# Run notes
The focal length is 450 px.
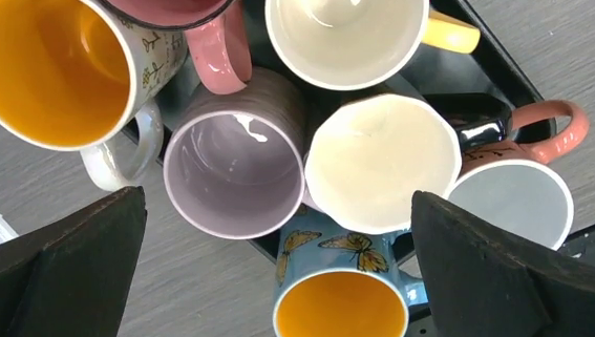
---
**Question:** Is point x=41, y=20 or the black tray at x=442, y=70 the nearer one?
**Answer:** Looks like point x=41, y=20.

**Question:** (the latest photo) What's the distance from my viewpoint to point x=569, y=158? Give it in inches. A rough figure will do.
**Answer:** That's 15 in.

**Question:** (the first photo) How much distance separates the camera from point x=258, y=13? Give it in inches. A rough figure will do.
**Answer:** Looks like 13 in.

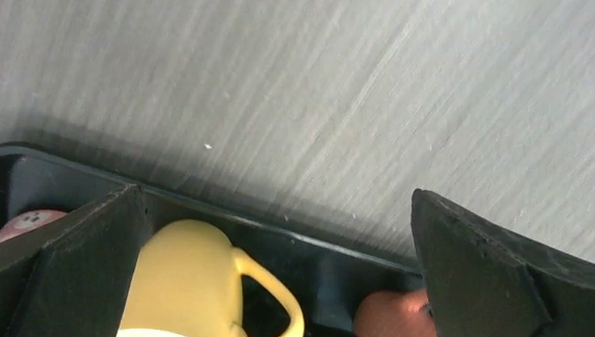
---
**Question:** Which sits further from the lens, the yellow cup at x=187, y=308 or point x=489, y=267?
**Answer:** The yellow cup at x=187, y=308 sits farther back.

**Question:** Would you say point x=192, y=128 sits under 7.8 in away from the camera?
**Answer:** nope

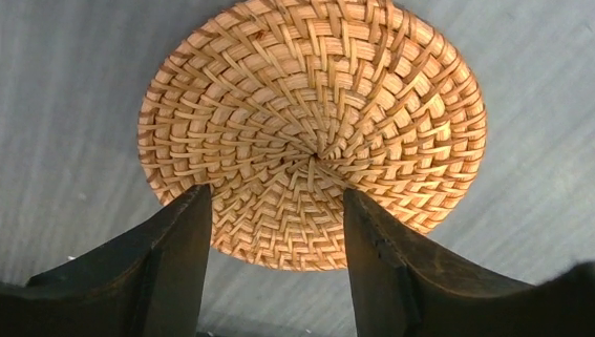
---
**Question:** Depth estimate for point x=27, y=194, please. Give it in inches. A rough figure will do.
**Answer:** 6 in, roughly.

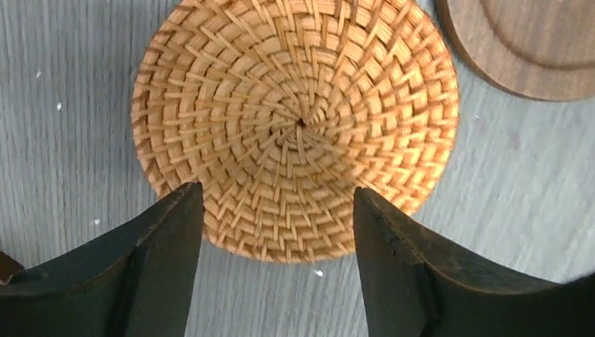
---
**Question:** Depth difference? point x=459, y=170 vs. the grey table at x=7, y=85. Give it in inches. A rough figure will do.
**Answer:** Around 1 in, I think.

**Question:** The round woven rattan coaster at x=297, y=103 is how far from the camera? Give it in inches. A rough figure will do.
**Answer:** 6 in.

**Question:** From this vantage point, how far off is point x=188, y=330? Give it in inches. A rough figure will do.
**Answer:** 8 in from the camera.

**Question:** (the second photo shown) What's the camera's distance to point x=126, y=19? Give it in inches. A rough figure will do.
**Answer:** Somewhere near 10 in.

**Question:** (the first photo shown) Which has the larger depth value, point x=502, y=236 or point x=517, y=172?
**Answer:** The more distant is point x=517, y=172.

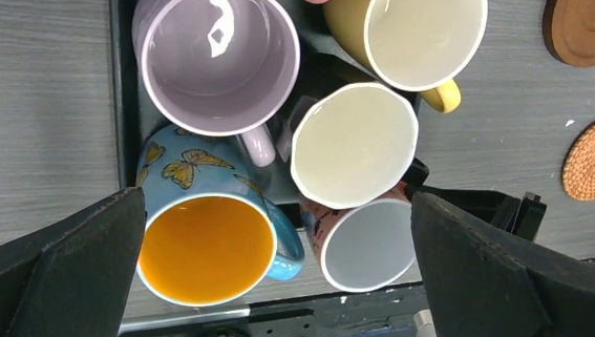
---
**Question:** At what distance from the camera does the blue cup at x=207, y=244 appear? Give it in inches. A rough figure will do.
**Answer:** About 12 in from the camera.

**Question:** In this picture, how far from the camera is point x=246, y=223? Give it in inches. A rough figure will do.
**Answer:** Close to 12 in.

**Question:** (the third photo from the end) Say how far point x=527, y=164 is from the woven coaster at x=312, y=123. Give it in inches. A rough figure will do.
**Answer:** 3 in

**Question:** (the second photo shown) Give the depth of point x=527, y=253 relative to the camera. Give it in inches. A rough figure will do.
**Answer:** Its depth is about 4 in.

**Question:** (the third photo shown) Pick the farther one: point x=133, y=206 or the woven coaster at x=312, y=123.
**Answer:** That would be point x=133, y=206.

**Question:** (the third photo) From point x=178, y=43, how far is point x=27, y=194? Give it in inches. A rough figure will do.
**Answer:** approx 3 in

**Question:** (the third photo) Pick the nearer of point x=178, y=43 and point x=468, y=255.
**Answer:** Pretty sure it's point x=178, y=43.

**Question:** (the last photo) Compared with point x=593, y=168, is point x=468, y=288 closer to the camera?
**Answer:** yep

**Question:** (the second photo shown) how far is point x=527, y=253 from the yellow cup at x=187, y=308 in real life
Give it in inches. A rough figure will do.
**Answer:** That's roughly 7 in.

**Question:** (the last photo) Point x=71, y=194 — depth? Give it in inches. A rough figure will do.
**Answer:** 14 in or so.

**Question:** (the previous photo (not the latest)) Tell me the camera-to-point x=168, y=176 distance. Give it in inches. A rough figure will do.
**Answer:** That's 6 in.

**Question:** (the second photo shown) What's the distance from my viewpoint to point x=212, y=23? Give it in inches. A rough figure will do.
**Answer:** It's roughly 10 in from the lens.

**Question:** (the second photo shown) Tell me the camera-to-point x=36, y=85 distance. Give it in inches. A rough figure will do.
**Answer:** The camera is 10 in from point x=36, y=85.

